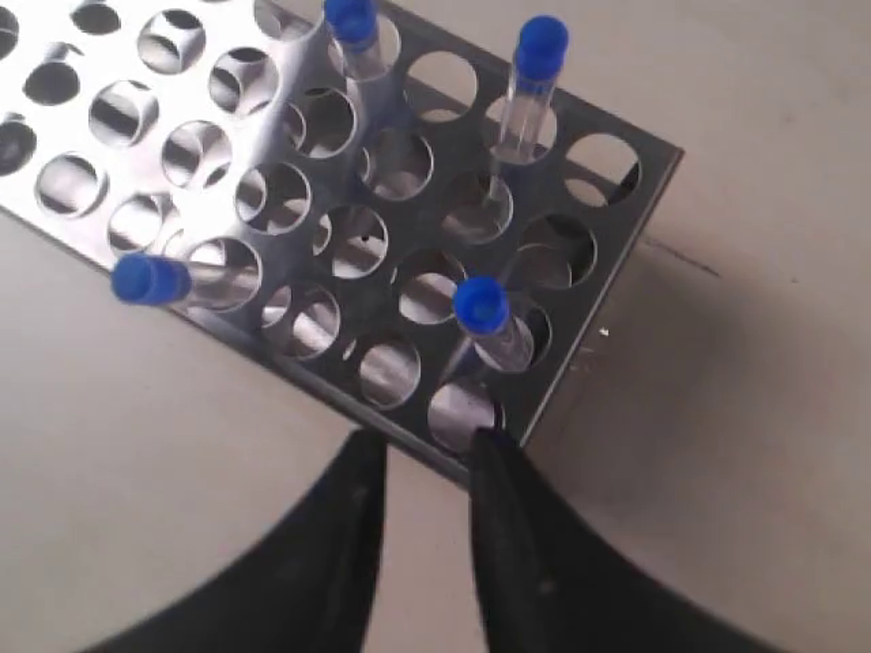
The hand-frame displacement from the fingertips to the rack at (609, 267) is 2 inches to the right, 1 inch up and 3 inches forward.
